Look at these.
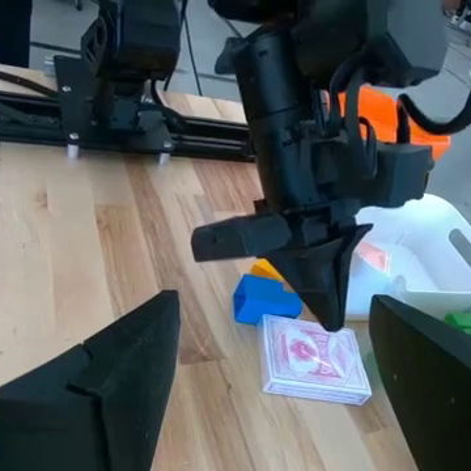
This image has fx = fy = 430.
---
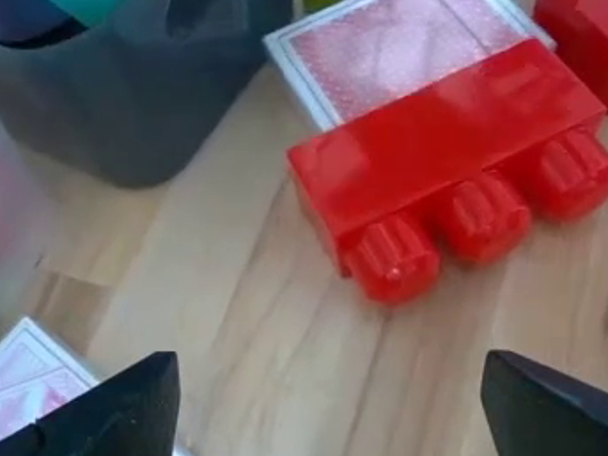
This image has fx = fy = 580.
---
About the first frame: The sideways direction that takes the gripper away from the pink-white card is left.
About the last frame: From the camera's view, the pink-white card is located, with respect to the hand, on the right.
